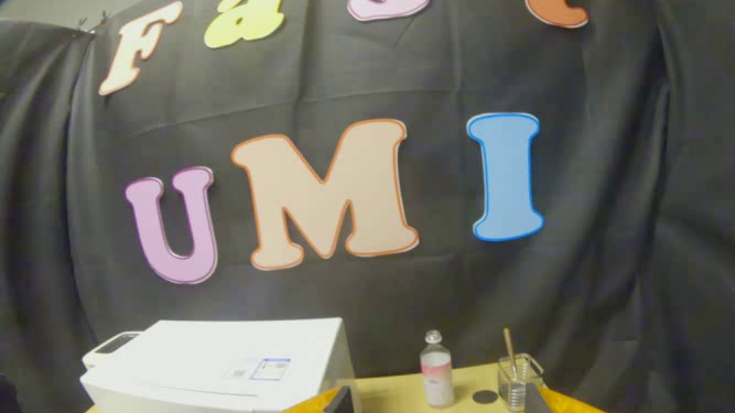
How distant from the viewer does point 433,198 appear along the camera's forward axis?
28.22 inches

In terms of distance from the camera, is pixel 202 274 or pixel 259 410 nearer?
pixel 259 410

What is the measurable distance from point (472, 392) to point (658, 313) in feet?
1.747

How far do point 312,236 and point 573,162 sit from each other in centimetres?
59.4

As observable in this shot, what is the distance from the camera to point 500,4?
66.2 cm

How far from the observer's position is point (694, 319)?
49.7 cm

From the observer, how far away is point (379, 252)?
73.7 cm

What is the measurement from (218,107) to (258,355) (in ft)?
1.915

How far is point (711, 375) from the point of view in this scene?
40.7 centimetres

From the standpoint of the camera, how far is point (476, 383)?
67.9 centimetres

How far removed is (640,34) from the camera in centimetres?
61.2

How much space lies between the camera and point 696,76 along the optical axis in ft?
1.658

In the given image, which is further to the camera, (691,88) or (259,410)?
(691,88)

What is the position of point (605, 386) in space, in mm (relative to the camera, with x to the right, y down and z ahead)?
(644, 565, 703)

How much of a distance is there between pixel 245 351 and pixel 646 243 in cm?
91.7

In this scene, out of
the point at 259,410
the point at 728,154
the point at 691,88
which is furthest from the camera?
the point at 691,88

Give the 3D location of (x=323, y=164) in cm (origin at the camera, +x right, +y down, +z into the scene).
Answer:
(-9.1, -9.7, 71.9)

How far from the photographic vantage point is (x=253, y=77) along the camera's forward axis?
2.358ft

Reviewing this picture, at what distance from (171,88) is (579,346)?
49.77 inches

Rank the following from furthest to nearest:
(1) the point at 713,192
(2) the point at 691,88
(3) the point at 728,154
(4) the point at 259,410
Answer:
(2) the point at 691,88 → (1) the point at 713,192 → (3) the point at 728,154 → (4) the point at 259,410

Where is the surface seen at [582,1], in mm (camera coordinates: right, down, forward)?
(497, -632, 642)

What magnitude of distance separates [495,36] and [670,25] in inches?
20.78

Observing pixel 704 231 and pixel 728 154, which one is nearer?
pixel 728 154
